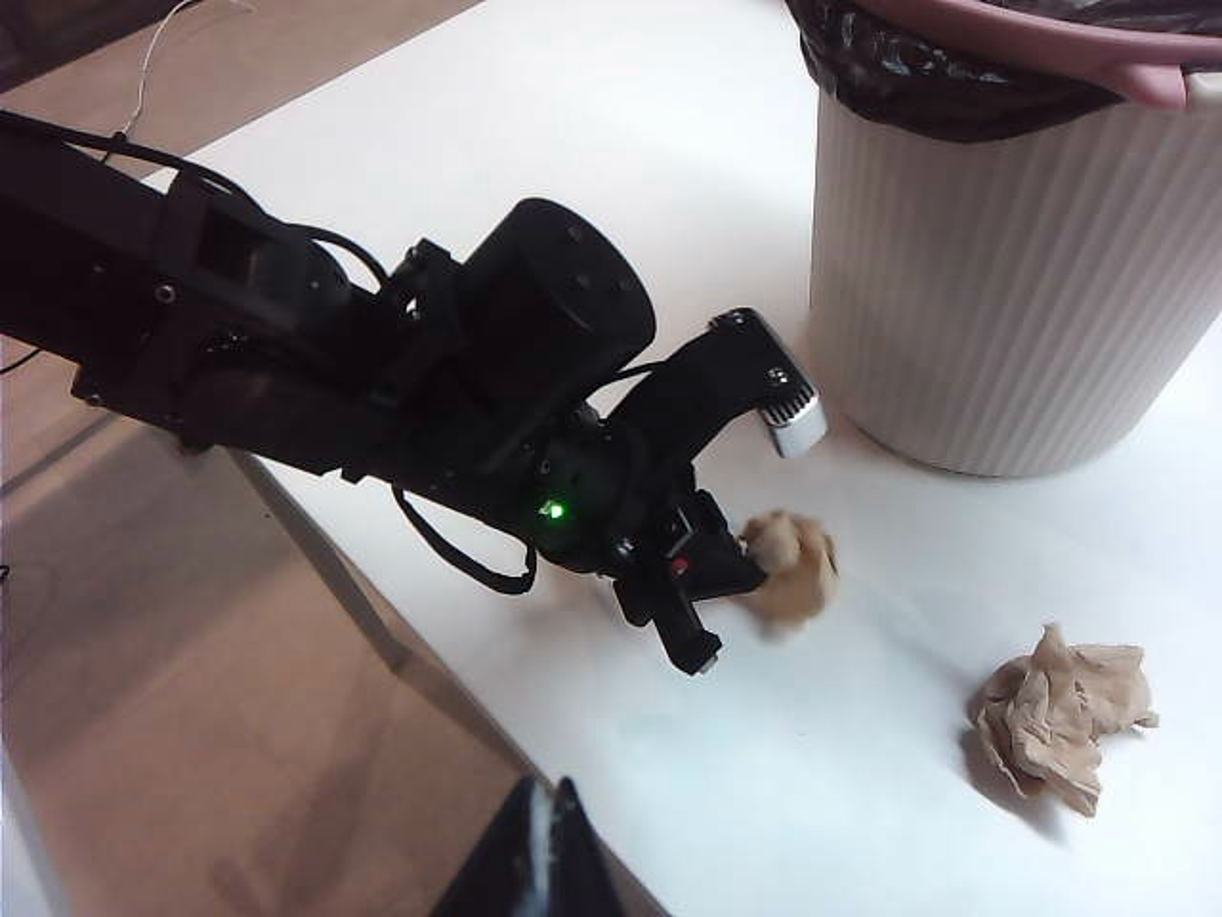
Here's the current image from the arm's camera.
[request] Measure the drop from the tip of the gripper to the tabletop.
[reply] 301 mm
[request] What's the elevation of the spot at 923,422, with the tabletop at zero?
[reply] 41 mm
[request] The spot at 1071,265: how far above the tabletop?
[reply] 163 mm
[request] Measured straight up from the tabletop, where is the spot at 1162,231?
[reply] 181 mm
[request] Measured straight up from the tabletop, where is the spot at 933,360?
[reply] 89 mm
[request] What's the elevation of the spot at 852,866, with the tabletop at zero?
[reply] 0 mm
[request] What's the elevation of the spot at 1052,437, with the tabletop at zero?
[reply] 44 mm
